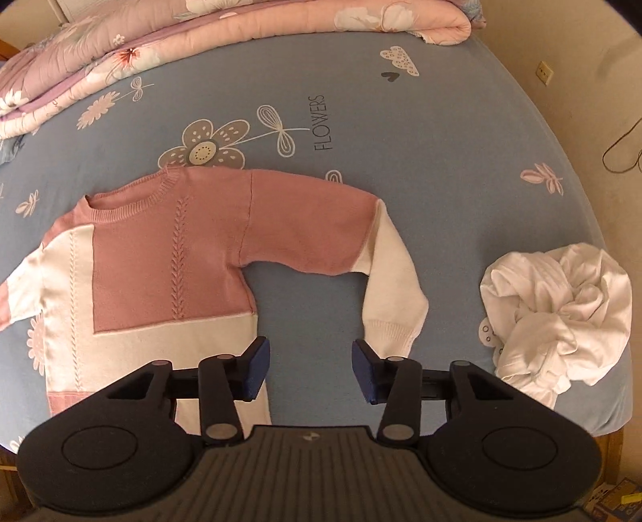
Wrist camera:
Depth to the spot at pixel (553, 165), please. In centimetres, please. 44 cm
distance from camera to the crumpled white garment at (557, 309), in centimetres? 30 cm
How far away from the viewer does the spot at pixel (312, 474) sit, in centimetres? 5 cm
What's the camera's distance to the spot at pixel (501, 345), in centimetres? 36 cm
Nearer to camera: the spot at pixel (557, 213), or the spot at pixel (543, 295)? The spot at pixel (543, 295)
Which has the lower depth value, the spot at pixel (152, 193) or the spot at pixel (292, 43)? The spot at pixel (152, 193)
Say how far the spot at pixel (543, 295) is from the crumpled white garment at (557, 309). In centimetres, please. 3 cm
